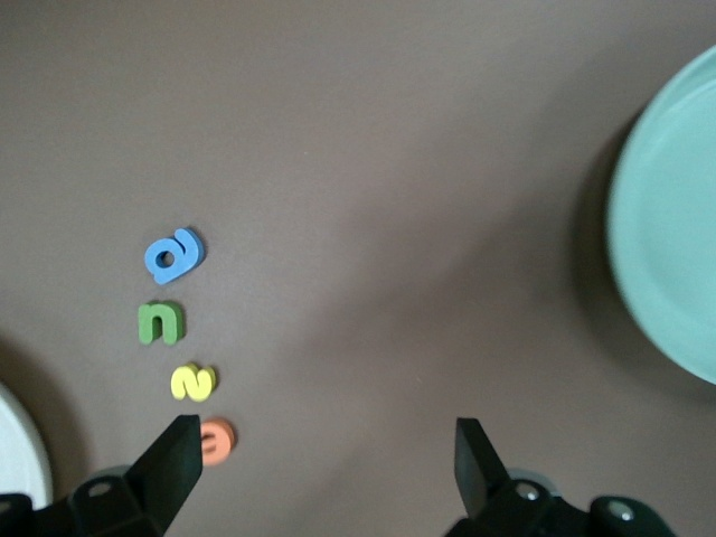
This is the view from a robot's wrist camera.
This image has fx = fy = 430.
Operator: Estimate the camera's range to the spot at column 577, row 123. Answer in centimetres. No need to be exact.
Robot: approximately 25 centimetres
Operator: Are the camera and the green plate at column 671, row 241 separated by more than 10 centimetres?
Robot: yes
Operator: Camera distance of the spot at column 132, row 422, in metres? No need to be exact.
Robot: approximately 0.27 metres
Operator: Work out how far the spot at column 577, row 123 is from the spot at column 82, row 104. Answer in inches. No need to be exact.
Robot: approximately 11 inches
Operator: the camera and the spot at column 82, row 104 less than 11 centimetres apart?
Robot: no
